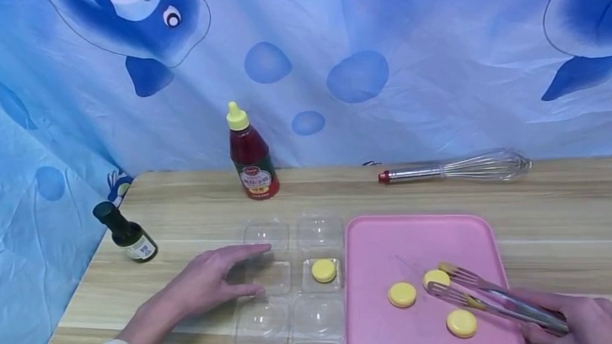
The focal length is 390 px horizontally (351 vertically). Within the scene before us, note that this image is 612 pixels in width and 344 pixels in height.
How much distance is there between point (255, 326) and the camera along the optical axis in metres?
0.536

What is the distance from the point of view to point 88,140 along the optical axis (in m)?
0.710

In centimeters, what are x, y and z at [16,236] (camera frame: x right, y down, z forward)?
(-39.5, 9.7, 51.7)

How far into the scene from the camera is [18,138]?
54.6 centimetres

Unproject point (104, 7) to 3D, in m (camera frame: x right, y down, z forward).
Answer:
(-0.257, -0.233, 0.503)

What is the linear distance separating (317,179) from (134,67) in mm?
375

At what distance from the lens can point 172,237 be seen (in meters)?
0.677

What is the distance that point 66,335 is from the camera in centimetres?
56.7

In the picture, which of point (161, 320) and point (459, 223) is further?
point (459, 223)

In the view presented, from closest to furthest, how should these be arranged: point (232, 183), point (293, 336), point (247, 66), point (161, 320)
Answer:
1. point (161, 320)
2. point (293, 336)
3. point (247, 66)
4. point (232, 183)

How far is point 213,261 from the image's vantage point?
51.1cm

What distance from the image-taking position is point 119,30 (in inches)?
21.17

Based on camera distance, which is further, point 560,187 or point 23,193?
point 560,187

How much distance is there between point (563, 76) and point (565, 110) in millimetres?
76

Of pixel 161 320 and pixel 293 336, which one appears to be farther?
pixel 293 336

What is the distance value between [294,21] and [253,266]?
397 millimetres

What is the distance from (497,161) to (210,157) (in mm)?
529

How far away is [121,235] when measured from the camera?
60.2cm

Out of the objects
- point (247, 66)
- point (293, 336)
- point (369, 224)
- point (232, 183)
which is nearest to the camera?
point (293, 336)

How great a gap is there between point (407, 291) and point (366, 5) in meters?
0.419

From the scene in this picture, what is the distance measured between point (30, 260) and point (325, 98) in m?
0.503

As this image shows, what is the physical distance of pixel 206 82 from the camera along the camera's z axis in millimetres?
602

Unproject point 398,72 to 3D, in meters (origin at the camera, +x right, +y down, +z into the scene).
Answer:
(0.130, -0.155, 0.568)
